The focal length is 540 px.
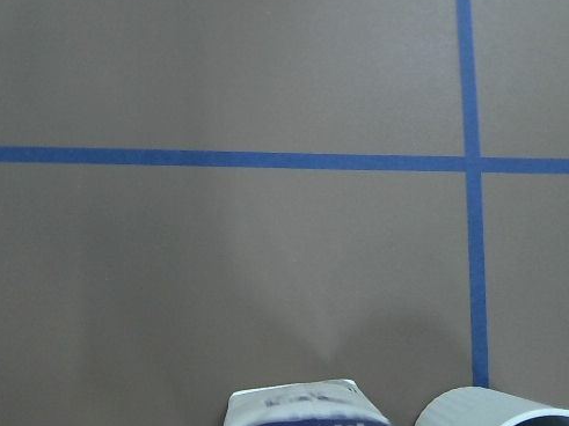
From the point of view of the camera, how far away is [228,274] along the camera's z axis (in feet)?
1.06

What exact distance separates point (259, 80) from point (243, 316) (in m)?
0.15

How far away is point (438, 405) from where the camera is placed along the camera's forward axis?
0.982 feet

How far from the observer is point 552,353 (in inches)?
12.72

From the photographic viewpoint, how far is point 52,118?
0.34 m

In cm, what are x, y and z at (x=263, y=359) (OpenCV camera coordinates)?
(-1.2, 8.6, 31.6)

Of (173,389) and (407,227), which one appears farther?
(407,227)

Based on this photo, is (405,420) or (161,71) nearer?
(405,420)

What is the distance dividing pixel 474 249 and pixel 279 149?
0.445 feet

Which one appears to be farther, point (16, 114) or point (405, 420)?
point (16, 114)

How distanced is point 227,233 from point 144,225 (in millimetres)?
50

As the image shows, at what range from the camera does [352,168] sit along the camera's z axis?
33.7cm

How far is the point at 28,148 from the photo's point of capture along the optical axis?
1.089ft

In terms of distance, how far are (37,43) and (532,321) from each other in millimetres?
353

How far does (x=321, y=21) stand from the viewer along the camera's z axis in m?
0.35

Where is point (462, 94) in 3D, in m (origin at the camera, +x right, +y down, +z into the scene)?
(0.115, -0.077, 0.348)

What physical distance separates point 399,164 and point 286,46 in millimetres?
105

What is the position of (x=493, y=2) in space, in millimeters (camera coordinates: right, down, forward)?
(139, -140, 360)

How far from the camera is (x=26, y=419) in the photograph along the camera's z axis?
30.5 centimetres

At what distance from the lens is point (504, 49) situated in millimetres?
355

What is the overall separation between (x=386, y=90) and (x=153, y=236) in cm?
17.3
